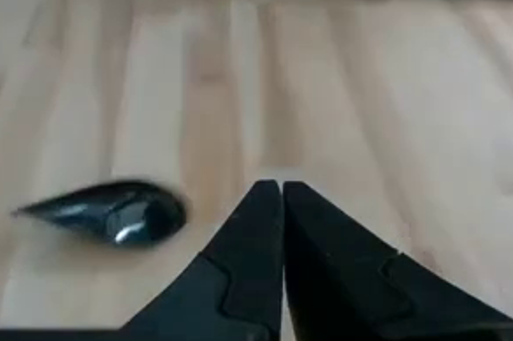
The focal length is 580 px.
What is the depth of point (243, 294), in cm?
6.4
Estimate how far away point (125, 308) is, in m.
0.297
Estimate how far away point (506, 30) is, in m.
0.577
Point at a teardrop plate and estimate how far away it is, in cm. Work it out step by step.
Pixel: (106, 215)
Opposite edges: (20, 213), (185, 213)
Apparent span = 185 − 20 = 165 px
Actual span ≈ 9.2 cm
Distance = focal length × actual span / apparent span = 580 × 9.2 / 165 = 32.3 cm
